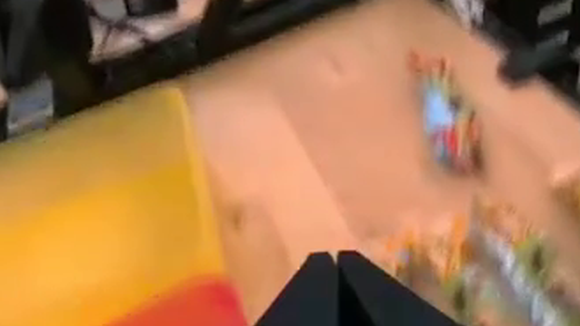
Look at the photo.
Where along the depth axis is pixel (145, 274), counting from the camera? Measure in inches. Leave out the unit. 16.1
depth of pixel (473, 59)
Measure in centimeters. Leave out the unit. 48.8
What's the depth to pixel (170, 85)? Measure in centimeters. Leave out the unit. 58.9
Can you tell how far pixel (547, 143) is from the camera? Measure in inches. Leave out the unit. 15.8
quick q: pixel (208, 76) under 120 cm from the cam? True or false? true
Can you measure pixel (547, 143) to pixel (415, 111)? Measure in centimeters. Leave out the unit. 10.3
